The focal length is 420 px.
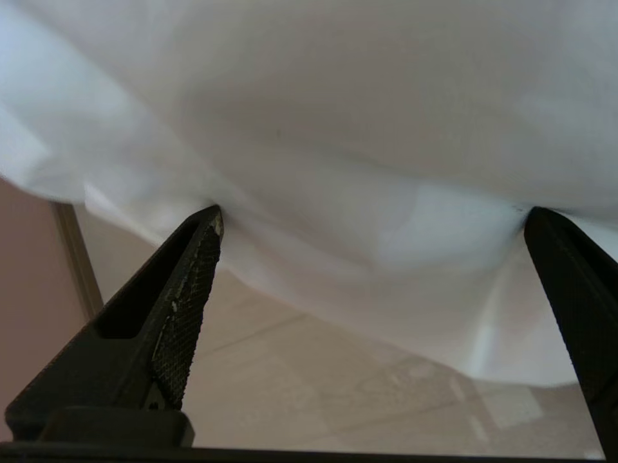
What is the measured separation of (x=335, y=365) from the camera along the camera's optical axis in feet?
2.240

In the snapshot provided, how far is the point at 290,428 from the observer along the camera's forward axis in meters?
0.740

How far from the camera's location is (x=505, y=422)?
0.563 meters

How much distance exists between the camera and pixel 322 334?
69.0 cm

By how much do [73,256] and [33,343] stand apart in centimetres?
18.9

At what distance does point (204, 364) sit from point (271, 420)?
0.546ft

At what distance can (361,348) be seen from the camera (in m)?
0.658

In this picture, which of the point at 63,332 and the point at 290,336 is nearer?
the point at 290,336

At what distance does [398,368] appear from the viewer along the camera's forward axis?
63.1 centimetres

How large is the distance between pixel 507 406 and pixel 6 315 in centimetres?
89.4

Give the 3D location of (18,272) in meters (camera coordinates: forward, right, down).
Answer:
(0.875, -0.581, 0.083)

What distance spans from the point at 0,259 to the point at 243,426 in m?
0.576

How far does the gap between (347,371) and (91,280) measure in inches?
23.65

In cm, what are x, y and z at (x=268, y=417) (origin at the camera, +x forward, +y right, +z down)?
(75.9, -7.3, 33.8)

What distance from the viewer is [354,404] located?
67.5 centimetres

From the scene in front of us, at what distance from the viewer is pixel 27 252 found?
903mm

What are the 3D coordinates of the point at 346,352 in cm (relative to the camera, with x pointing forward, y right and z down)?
(67.0, 6.1, 19.5)

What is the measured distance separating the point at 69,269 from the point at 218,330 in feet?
1.325

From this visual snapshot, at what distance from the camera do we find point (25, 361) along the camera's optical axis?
0.818 meters
